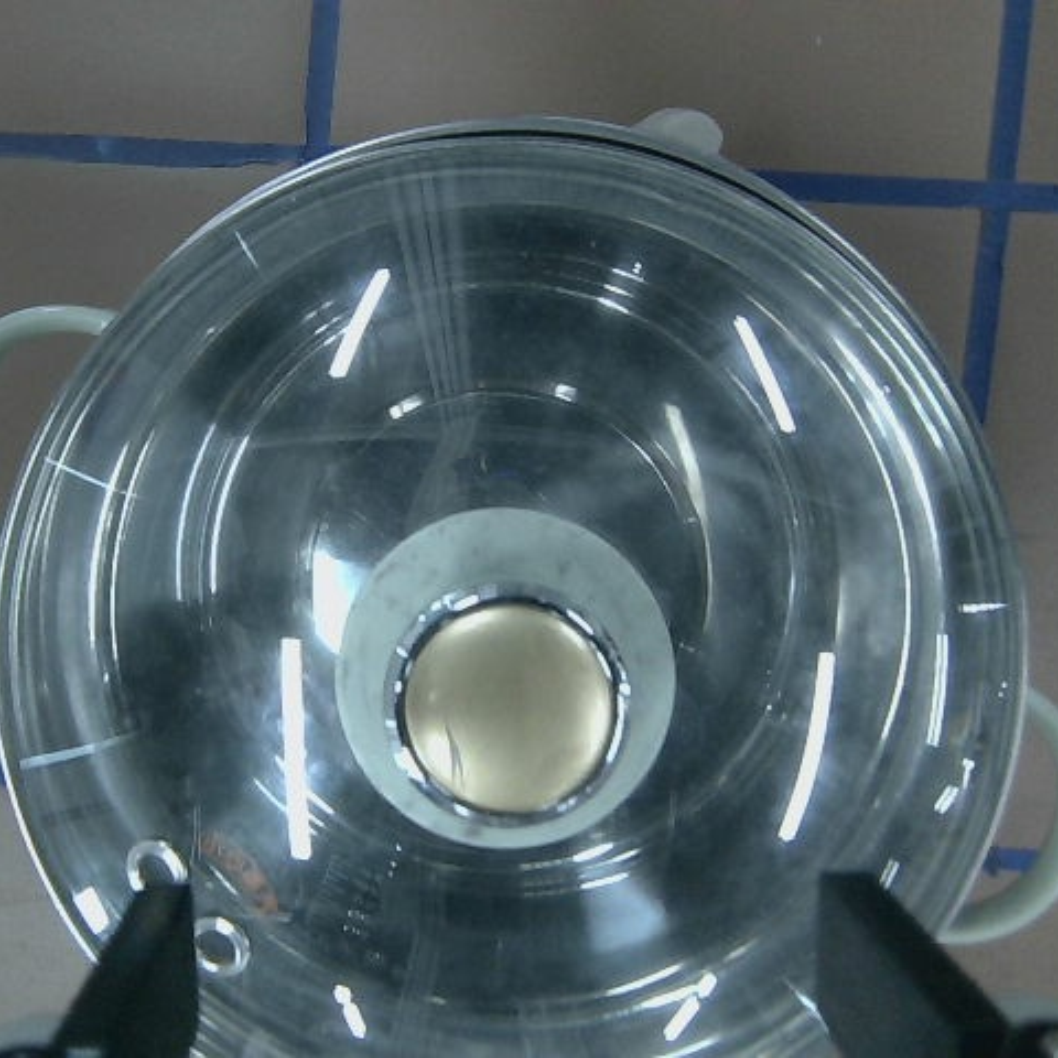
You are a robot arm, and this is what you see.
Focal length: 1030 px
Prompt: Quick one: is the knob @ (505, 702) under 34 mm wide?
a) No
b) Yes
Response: a) No

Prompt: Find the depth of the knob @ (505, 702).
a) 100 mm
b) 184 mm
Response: b) 184 mm

